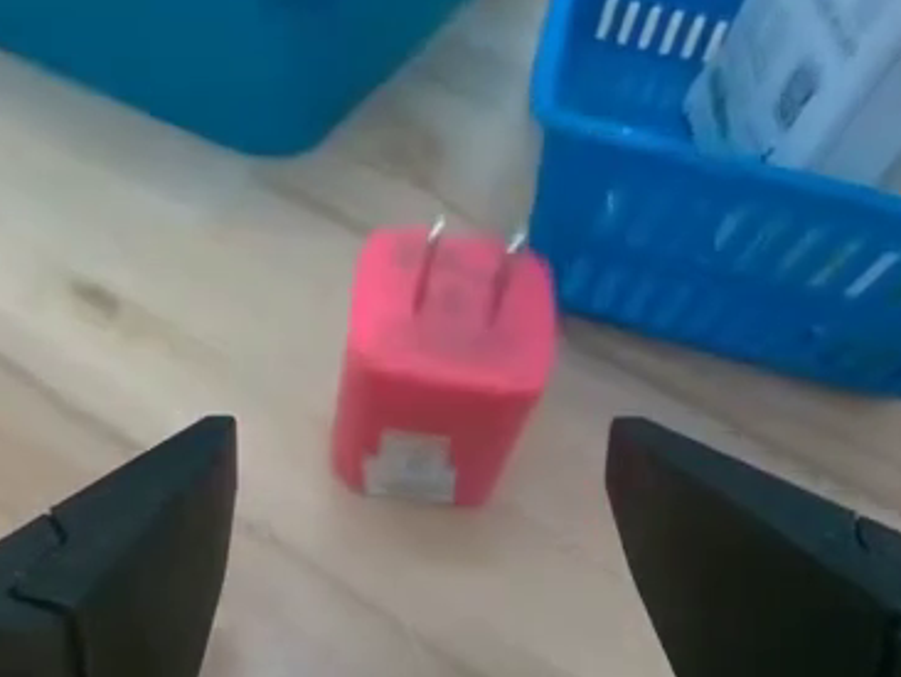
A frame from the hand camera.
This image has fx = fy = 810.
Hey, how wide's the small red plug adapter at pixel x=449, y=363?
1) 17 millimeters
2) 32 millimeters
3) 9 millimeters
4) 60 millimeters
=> 2
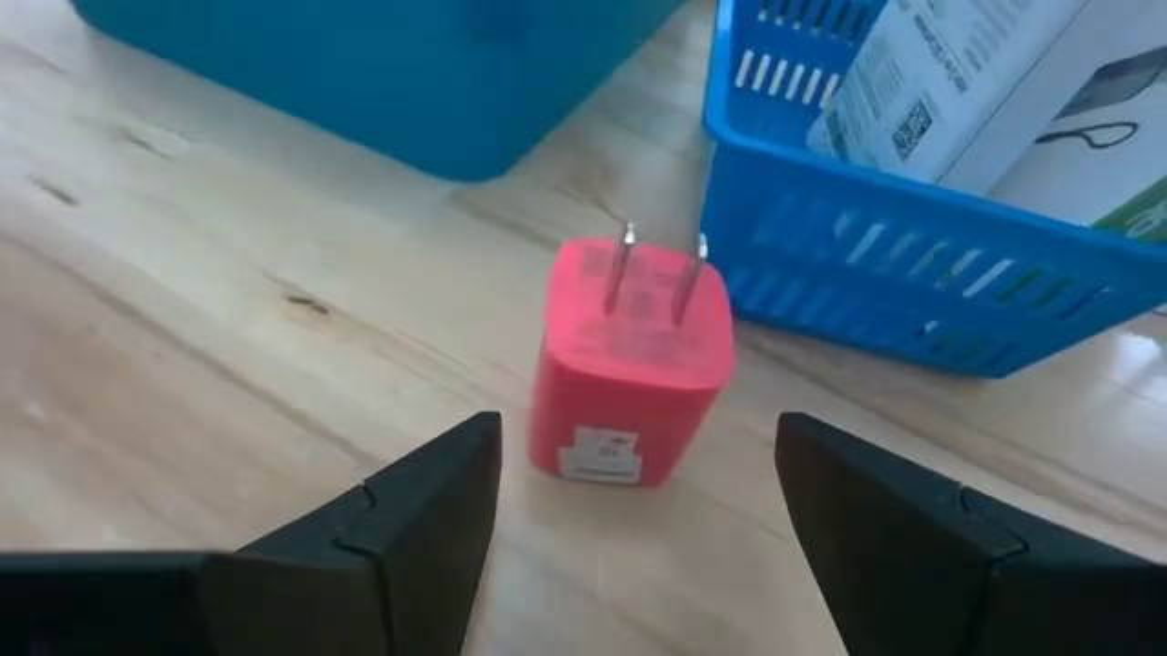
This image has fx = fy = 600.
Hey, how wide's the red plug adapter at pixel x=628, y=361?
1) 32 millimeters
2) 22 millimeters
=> 1
